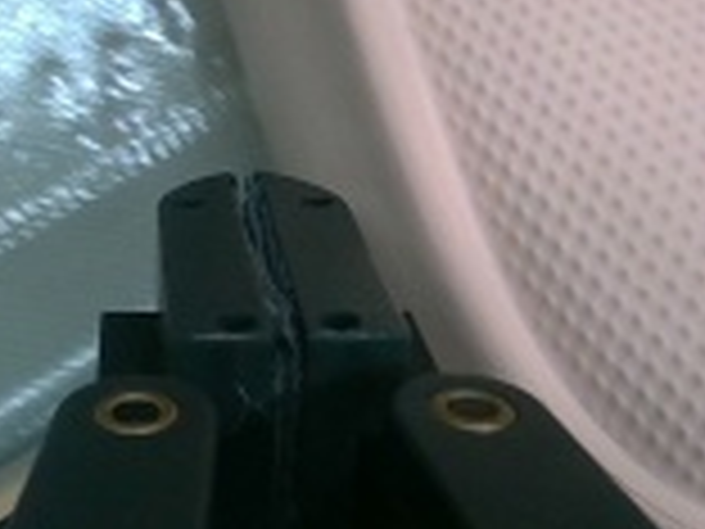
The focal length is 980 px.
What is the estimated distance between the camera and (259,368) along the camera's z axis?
0.283ft

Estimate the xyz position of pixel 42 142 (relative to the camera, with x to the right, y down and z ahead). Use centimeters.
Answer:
(-9.9, -3.9, 30.3)

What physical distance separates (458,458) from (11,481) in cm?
23.8

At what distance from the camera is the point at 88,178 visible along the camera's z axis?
0.306m

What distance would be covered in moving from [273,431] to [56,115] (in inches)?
9.57

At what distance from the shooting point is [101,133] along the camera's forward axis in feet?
1.015

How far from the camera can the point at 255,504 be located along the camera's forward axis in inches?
3.51

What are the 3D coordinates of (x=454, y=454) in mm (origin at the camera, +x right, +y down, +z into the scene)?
(7, 14, 76)

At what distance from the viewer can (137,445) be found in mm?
73

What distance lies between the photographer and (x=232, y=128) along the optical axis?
323 millimetres

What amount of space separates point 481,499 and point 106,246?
0.249 meters

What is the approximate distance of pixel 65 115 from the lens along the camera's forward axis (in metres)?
0.306

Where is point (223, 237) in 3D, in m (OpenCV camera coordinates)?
(-0.014, -0.003, 0.105)

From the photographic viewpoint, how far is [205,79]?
32.2 cm

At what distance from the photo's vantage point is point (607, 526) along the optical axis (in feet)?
0.227

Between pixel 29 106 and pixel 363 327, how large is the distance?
246 millimetres
